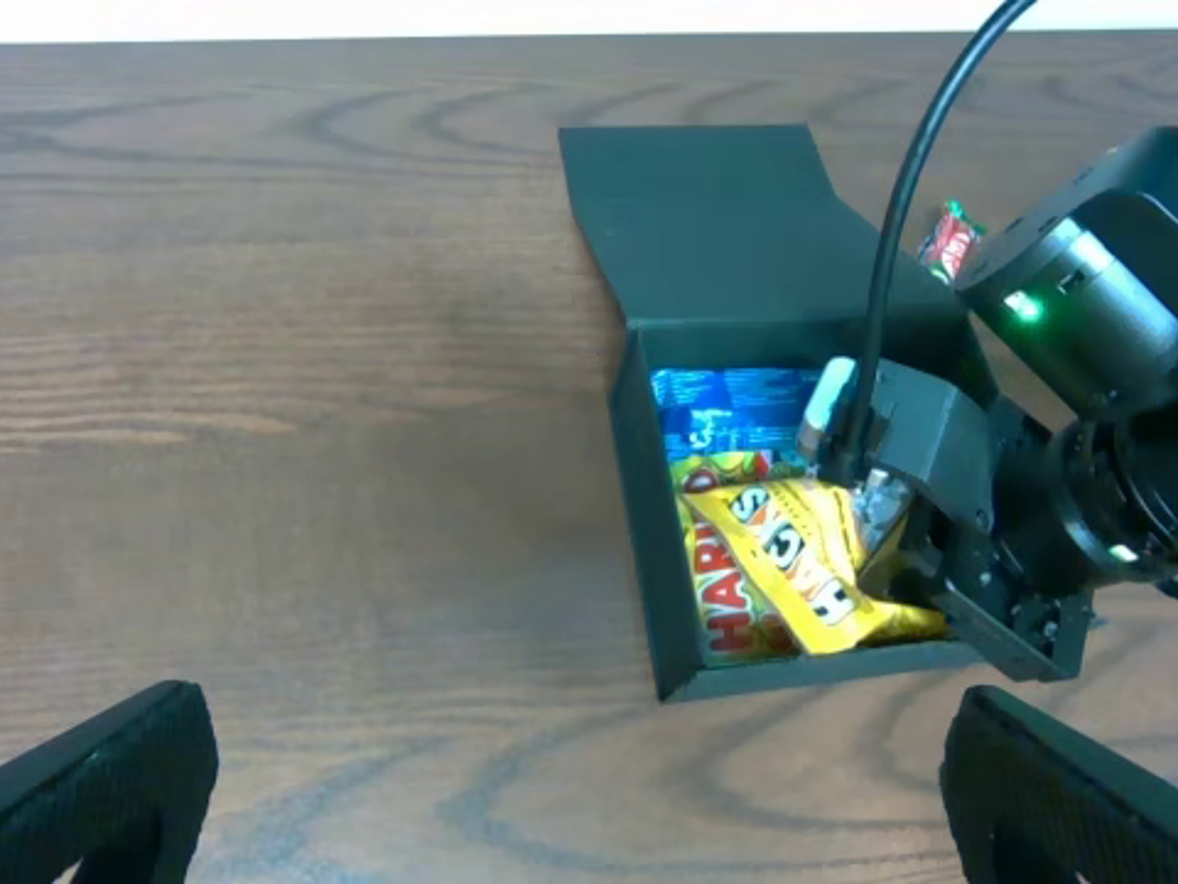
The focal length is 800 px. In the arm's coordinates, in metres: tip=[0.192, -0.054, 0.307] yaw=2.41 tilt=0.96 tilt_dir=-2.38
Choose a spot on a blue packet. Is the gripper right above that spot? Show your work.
Blue packet: pixel (727, 408)
Where the gripper would land: (494, 838)
Offset right in the image: about 0.122 m
Offset up in the image: about 0.224 m
Image right, in the arm's axes = (cos(yaw), sin(yaw)) = (cos(2.41), sin(2.41)) = (-0.744, 0.668)
Image up, in the arm's axes = (-sin(yaw), cos(yaw)) = (-0.668, -0.744)
Move = offset right * image right + offset up * image up = 0.122 * (-0.744, 0.668) + 0.224 * (-0.668, -0.744) = (-0.240, -0.085) m
Target = tip + move = (0.192, -0.054) + (-0.240, -0.085) = (-0.048, -0.139) m
Length of the move = sqrt((-0.240)^2 + (-0.085)^2) = 0.255 m
Lined up (within 0.02 m)? 0.255 >= 0.02, so no
